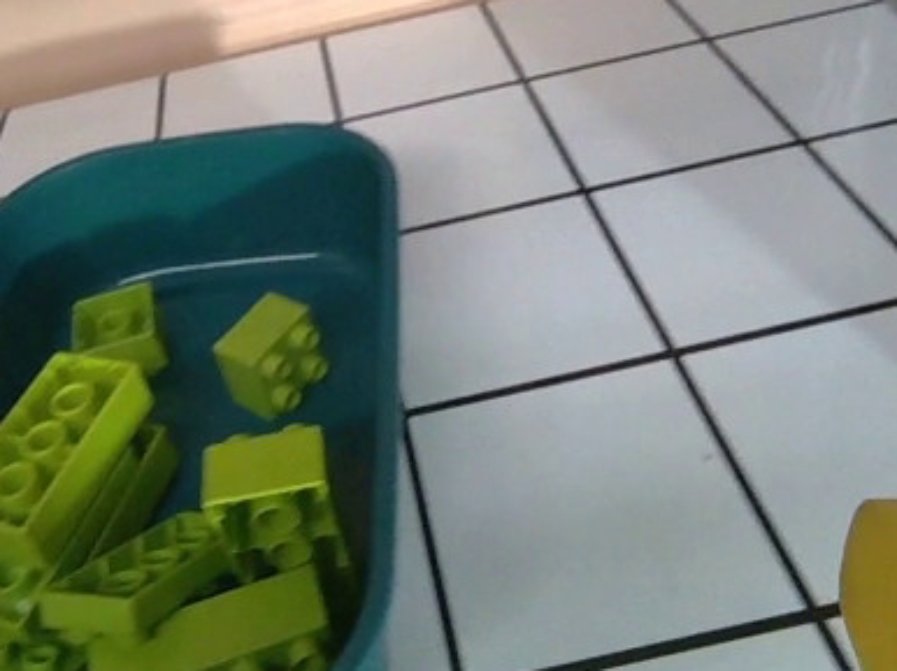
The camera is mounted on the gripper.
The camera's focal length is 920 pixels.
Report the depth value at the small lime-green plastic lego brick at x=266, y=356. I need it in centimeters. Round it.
roughly 32 cm
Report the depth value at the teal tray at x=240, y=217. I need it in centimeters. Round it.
roughly 39 cm
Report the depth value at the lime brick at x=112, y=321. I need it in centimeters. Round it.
roughly 36 cm
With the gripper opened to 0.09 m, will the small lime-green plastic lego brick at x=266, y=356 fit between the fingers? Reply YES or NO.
YES
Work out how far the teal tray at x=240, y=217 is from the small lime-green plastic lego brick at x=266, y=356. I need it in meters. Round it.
roughly 0.09 m
